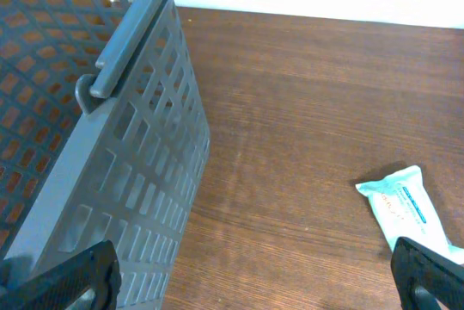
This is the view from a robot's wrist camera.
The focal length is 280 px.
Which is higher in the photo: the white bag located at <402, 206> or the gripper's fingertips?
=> In the photo, the white bag located at <402, 206> appears higher than the gripper's fingertips.
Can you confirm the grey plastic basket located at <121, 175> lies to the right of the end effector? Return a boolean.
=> False
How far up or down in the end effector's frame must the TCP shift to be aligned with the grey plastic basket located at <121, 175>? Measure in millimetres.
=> It's 26 mm down.
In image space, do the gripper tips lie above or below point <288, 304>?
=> In the shot, the gripper tips are above point <288, 304>.
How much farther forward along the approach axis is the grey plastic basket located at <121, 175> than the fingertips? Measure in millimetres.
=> 99 mm.
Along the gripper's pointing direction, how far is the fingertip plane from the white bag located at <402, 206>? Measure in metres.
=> About 0.210 m.
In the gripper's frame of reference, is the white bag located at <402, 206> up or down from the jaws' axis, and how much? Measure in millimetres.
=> Shift 135 mm down.
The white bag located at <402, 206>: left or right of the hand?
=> That's right.
